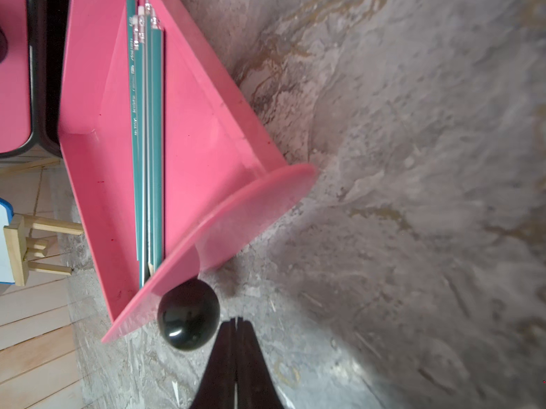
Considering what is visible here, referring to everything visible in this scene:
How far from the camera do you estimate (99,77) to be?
6.96 inches

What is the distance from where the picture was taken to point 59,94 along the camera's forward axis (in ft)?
0.560

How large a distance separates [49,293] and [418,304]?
0.852 meters

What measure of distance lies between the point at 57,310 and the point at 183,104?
78.0 centimetres

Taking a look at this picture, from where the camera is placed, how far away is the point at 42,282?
0.567 m

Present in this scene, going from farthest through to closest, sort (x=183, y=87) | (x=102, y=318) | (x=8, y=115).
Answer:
1. (x=102, y=318)
2. (x=8, y=115)
3. (x=183, y=87)

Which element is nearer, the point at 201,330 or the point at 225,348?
the point at 225,348

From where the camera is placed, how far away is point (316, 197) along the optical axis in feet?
0.315

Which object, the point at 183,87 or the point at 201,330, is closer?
the point at 201,330

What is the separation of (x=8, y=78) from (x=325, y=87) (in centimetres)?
21.3

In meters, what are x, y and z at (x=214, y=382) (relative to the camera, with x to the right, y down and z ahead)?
(-0.016, 0.044, 0.062)

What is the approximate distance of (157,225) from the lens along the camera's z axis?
0.149 meters

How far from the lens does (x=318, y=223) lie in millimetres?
97

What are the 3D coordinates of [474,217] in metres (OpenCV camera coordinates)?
(0.052, 0.003, 0.071)

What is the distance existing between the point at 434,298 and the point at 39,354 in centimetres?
85.8

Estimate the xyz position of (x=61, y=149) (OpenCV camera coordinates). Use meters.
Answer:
(-0.195, -0.047, 0.189)

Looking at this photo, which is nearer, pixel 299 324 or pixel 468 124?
pixel 468 124

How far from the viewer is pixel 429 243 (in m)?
0.077

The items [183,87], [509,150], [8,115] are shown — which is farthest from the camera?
[8,115]

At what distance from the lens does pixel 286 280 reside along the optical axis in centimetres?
10.9

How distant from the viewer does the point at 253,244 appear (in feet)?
0.391

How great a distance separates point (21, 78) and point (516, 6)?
0.251 m
